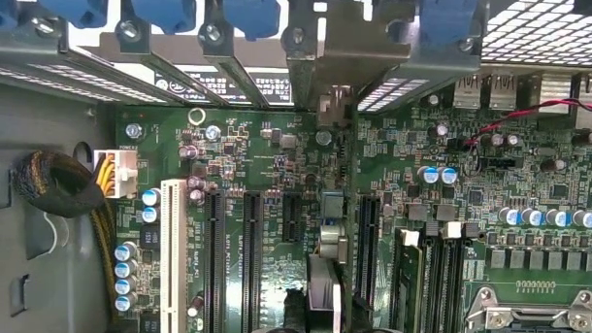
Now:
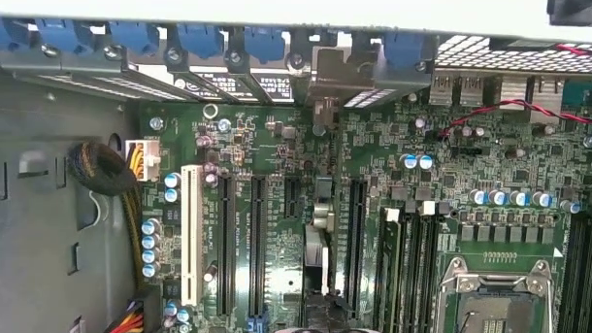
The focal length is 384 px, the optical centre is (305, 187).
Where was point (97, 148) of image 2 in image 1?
[52, 158]
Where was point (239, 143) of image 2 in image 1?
[230, 153]
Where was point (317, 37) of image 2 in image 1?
[324, 6]
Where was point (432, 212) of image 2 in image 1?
[457, 234]
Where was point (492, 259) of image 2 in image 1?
[526, 289]
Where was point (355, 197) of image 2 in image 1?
[366, 217]
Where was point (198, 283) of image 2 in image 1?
[180, 318]
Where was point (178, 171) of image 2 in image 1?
[157, 186]
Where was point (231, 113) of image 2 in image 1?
[221, 118]
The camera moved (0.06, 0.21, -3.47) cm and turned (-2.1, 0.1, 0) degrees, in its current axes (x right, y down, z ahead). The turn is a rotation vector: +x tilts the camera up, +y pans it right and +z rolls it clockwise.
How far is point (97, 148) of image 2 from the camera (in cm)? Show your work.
Same point in image 1: (52, 158)
Lens distortion: small
Corrected for the turn = (52, 158) rotated by (2.1, -0.1, 0) degrees = (50, 144)
Shift in x = 50 - 97 = -47 px
Pixels from centre = 50 - 305 = -255 px
Depth = (focal length * move right - pixels from centre * move ahead) / shift = (384 * 0.06 - (-255) * (-3.47)) / (-47) = (23.04 - 884.85) / (-47) = -861.81 / (-47) = 18.3 cm
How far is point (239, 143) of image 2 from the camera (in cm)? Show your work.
Same point in image 1: (230, 153)
Lens distortion: small
Corrected for the turn = (230, 153) rotated by (2.1, -0.1, 0) degrees = (229, 139)
Shift in x = 229 - 239 = -10 px
Pixels from centre = 229 - 305 = -76 px
Depth = (focal length * move right - pixels from centre * move ahead) / shift = (384 * 0.06 - (-76) * (-3.47)) / (-10) = (23.04 - 263.72) / (-10) = -240.68 / (-10) = 24.1 cm
